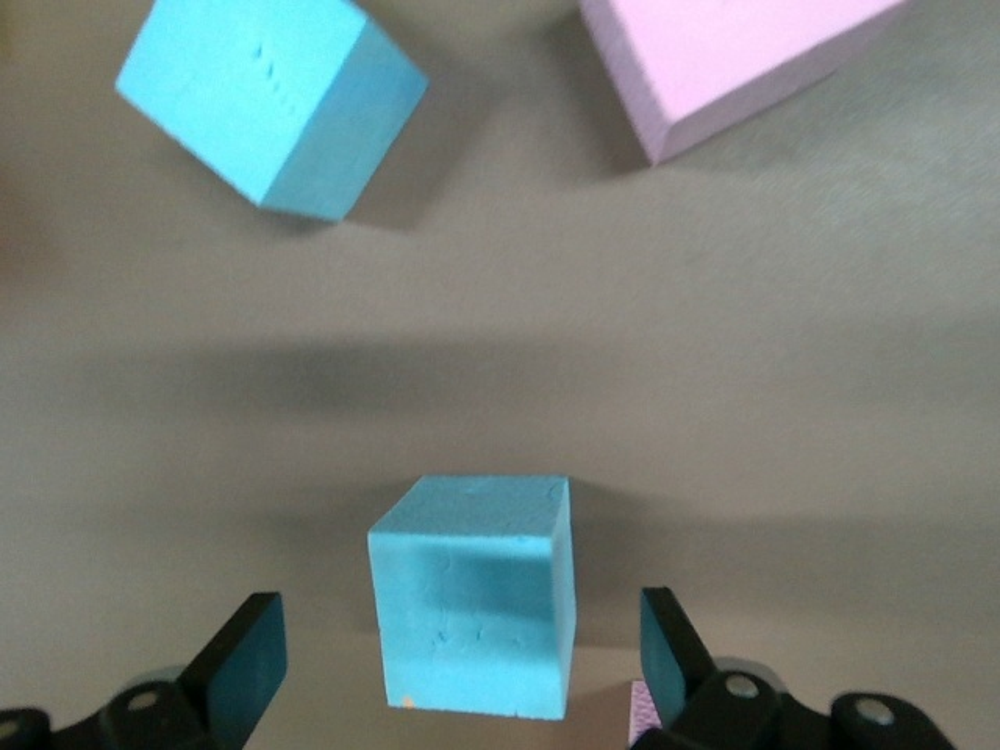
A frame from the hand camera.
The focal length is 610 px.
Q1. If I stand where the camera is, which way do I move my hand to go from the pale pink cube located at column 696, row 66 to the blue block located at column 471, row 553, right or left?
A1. left

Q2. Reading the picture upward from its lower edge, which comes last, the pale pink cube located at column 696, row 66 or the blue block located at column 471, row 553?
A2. the pale pink cube

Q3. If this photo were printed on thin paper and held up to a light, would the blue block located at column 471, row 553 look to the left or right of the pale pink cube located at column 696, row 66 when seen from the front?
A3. left

